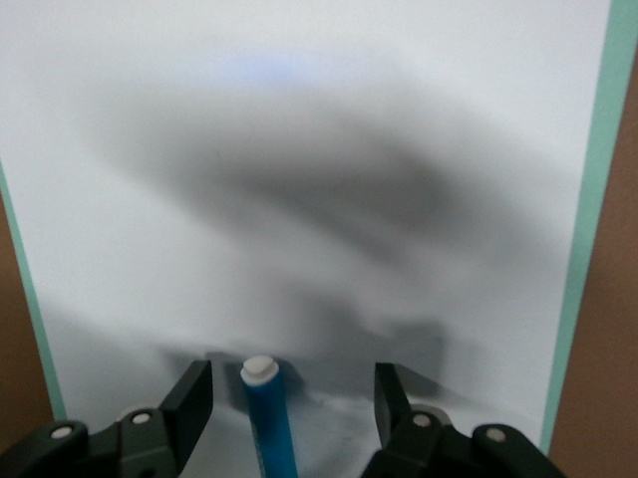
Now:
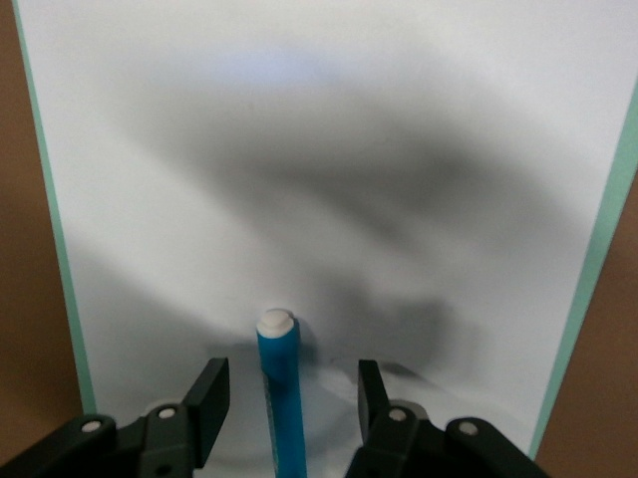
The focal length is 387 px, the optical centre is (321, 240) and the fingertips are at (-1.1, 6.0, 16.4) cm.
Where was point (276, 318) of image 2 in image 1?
[260, 364]
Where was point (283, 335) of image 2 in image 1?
[268, 381]
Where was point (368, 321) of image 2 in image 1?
[358, 345]
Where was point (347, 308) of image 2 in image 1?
[336, 331]
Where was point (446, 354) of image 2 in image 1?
[442, 373]
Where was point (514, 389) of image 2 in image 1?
[515, 405]
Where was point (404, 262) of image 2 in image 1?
[393, 283]
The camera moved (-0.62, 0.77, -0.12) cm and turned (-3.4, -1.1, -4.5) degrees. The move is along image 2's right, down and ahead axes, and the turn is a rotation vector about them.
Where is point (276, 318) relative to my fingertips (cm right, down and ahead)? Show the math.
In image 1: (260, 364)
Lens distortion: small
With the camera's turn undone = (260, 364) rotated by (3.4, 1.1, 4.5) degrees = (260, 334)
Disparity in x = 260 - 276 = -16 px
Pixels from centre = 260 - 321 = -61 px
Depth = (focal length × move right - pixels from centre × move ahead) / disparity = (387 × (-0.62) - (-61) × (-0.12)) / (-16) = (-239.94 - 7.32) / (-16) = -247.26 / (-16) = 15.5 cm
Right of the camera = (x - centre x) × depth / focal length = (276 - 321) × 15.5 / 387 = -1.8 cm
Down from the camera = (y - centre y) × depth / focal length = (318 - 240) × 15.5 / 387 = 3.1 cm
Offset = (right, down, depth) - fingertips = (-1.8, 3.1, 15.5) - (-1.1, 6.0, 16.4) = (-0.7, -2.9, -0.9) cm
Between the fingers? no
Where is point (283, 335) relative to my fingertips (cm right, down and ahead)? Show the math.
In image 1: (268, 381)
Lens distortion: small
With the camera's turn undone = (268, 381) rotated by (3.4, 1.1, 4.5) degrees = (267, 351)
Disparity in x = 267 - 283 = -16 px
Pixels from centre = 267 - 321 = -54 px
Depth = (focal length × move right - pixels from centre × move ahead) / disparity = (387 × (-0.62) - (-54) × (-0.12)) / (-16) = (-239.94 - 6.48) / (-16) = -246.42 / (-16) = 15.4 cm
Right of the camera = (x - centre x) × depth / focal length = (283 - 321) × 15.4 / 387 = -1.5 cm
Down from the camera = (y - centre y) × depth / focal length = (335 - 240) × 15.4 / 387 = 3.8 cm
Offset = (right, down, depth) - fingertips = (-1.5, 3.8, 15.4) - (-1.1, 6.0, 16.4) = (-0.4, -2.2, -1.0) cm
Between the fingers? no
